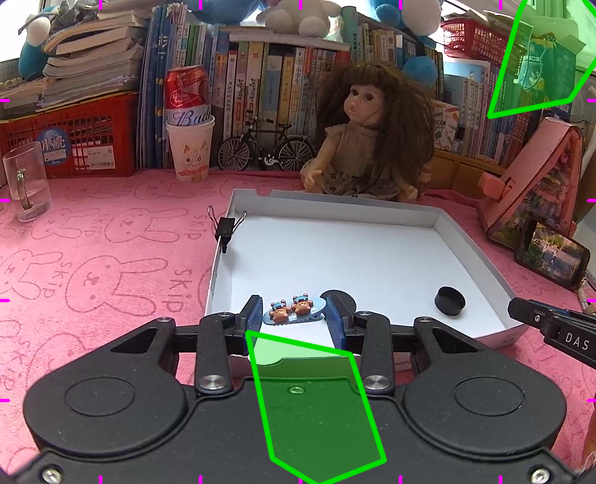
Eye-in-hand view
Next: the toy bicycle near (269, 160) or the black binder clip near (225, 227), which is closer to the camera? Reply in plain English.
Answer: Looking at the toy bicycle near (269, 160) and the black binder clip near (225, 227), the camera sits closer to the black binder clip.
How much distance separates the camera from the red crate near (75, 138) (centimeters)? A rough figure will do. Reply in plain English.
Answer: From the lens, the red crate near (75, 138) is about 36 centimeters away.
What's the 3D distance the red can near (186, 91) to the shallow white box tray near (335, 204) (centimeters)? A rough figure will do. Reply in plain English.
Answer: Going straight from the red can near (186, 91) to the shallow white box tray near (335, 204) covers 26 centimeters.
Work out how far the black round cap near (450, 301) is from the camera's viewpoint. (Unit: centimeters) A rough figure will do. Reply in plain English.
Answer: The black round cap near (450, 301) has a depth from the camera of 25 centimeters.
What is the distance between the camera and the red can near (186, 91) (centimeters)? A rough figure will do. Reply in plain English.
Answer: The red can near (186, 91) sits 33 centimeters from the camera.
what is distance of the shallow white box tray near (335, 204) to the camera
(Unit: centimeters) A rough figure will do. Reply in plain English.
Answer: The shallow white box tray near (335, 204) has a depth from the camera of 36 centimeters.
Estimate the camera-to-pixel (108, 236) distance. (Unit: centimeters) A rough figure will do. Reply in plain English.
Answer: From the lens, pixel (108, 236) is about 27 centimeters away.
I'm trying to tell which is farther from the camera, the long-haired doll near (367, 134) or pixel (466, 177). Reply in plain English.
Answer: For the long-haired doll near (367, 134) versus pixel (466, 177), the deeper object is pixel (466, 177).
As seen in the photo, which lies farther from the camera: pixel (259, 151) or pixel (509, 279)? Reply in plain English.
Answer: From the camera's viewpoint, the farther of pixel (259, 151) and pixel (509, 279) is pixel (259, 151).
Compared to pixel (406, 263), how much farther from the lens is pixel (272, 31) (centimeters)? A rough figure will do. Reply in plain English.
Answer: How much farther pixel (272, 31) is than pixel (406, 263) from the camera: 8 centimeters.
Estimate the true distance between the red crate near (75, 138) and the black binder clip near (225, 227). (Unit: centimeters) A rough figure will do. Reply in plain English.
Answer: A straight line from the red crate near (75, 138) to the black binder clip near (225, 227) would be 39 centimeters long.
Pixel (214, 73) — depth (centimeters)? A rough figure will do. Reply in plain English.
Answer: In this image, the depth of pixel (214, 73) is roughly 40 centimeters.
